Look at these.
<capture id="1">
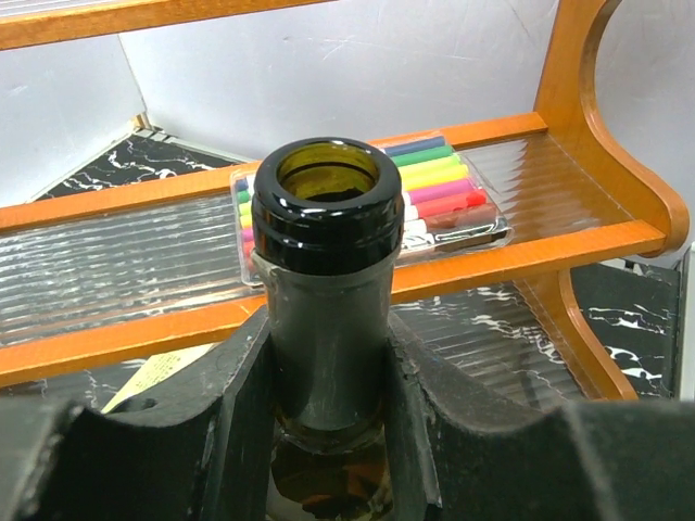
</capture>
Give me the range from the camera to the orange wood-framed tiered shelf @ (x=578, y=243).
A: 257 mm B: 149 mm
A: 257 mm
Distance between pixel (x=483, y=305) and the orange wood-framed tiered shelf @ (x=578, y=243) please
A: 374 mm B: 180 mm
B: 180 mm
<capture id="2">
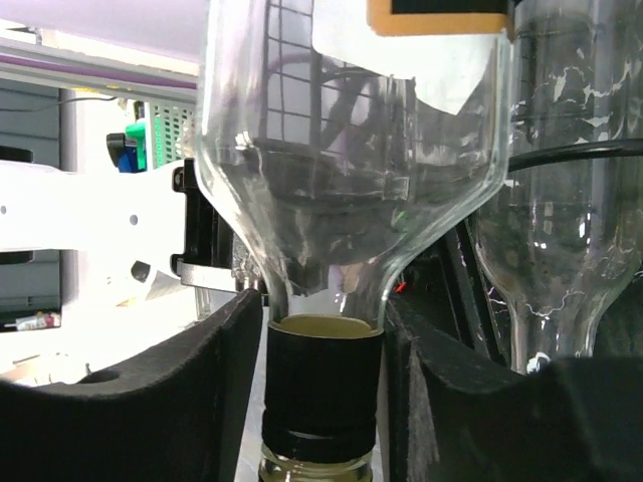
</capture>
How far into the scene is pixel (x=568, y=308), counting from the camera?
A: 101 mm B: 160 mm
B: 160 mm
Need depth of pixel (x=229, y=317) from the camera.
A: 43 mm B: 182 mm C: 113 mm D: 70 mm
C: 113 mm
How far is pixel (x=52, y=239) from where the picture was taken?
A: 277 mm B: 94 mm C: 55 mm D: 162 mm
A: 277 mm
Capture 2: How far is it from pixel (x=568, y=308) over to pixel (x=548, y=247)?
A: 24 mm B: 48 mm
A: 24 mm
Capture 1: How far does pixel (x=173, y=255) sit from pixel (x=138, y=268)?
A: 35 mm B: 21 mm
B: 21 mm
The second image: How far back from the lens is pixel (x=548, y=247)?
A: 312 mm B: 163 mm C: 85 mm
B: 163 mm
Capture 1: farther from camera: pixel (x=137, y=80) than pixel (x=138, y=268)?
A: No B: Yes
B: Yes
